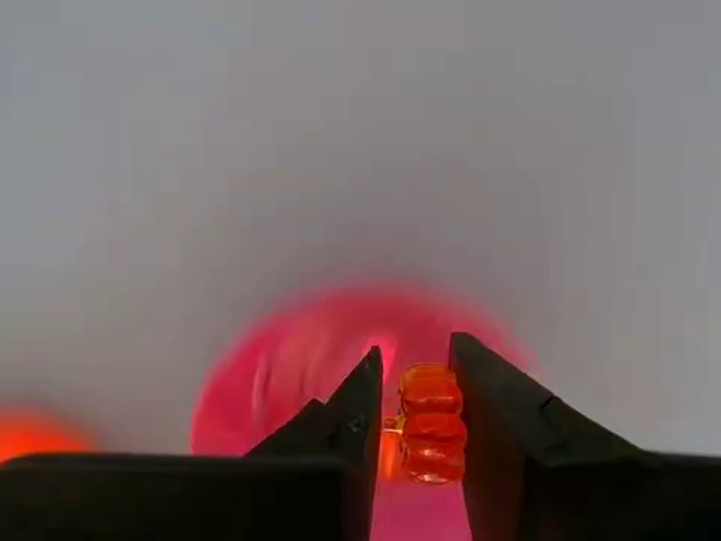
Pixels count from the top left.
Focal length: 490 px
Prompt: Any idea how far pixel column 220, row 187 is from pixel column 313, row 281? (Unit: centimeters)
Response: Roughly 5.1 centimeters.

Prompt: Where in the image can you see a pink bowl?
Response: column 304, row 361

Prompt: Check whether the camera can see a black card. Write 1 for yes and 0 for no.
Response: 0

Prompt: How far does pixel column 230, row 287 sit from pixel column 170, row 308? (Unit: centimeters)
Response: Roughly 2.6 centimeters.

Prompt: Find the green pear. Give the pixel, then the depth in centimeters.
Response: I can't see the green pear here.

